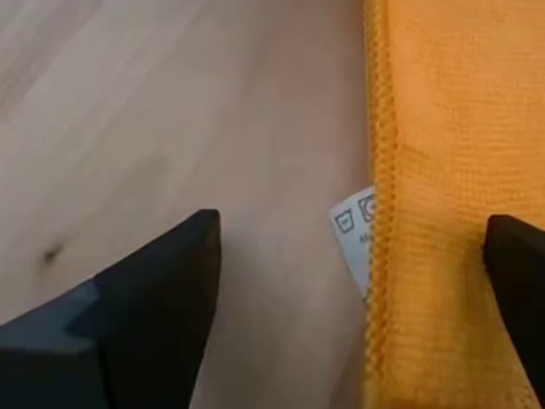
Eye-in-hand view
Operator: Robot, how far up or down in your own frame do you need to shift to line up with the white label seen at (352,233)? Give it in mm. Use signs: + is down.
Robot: -2
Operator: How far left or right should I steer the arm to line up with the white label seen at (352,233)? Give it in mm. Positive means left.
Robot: 1
